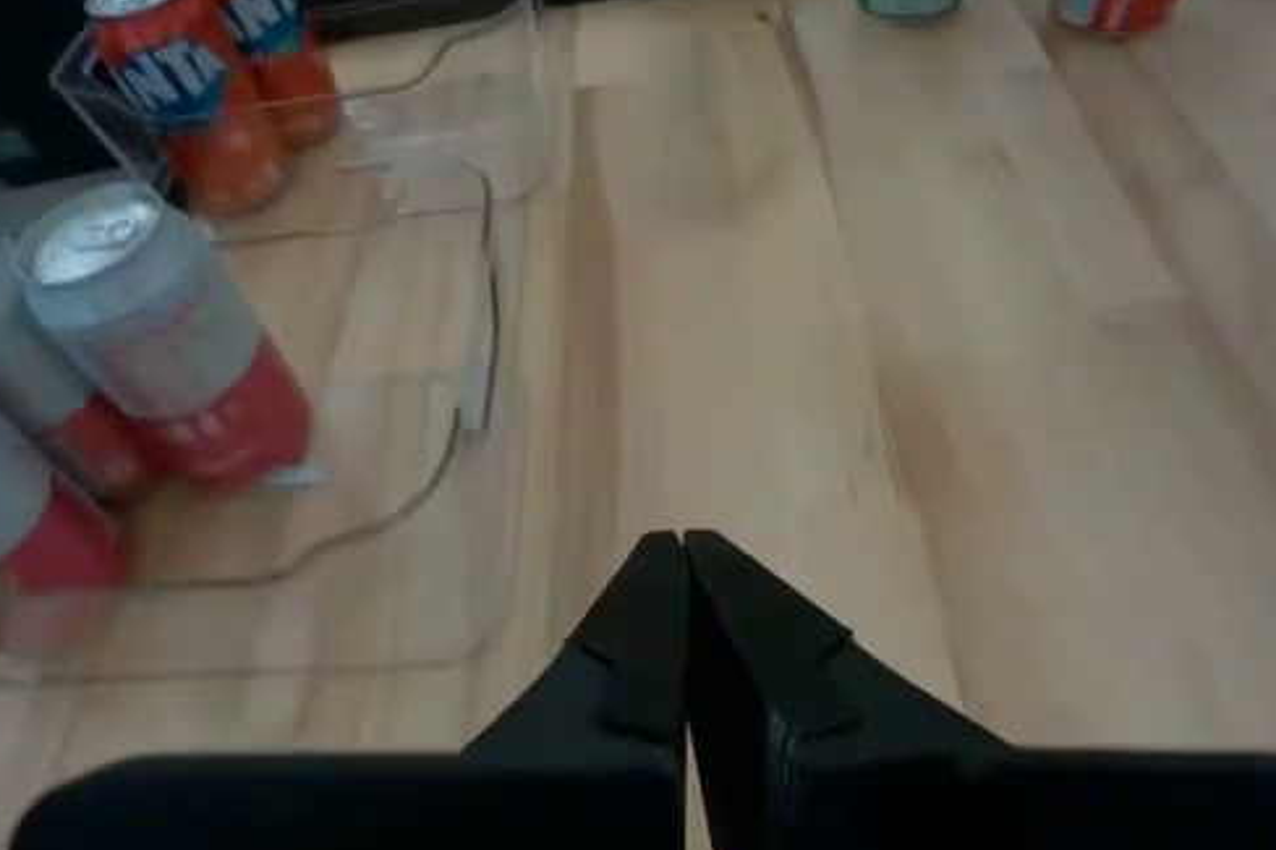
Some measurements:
- Sorting items by how far they are from the camera, closest first, does the red can near x=158, y=35 come after the silver-and-red can near x=134, y=299?
- Yes
- If you read the image row by row starting at the bottom edge, which of the silver-and-red can near x=134, y=299 or the red can near x=158, y=35 comes up first?
- The silver-and-red can
- Is the red can near x=158, y=35 less or more of a hazard to an arm working on the right side of the view than to one on the left?
- Less
